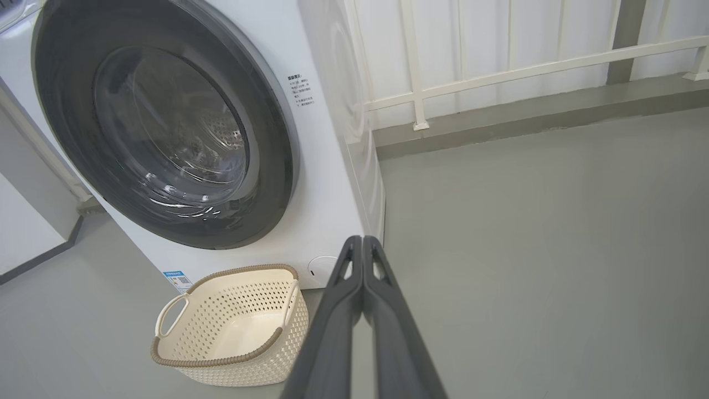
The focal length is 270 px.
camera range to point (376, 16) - 95 centimetres.
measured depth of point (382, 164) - 115 centimetres.
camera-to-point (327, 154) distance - 44 centimetres.
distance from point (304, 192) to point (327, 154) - 9 centimetres.
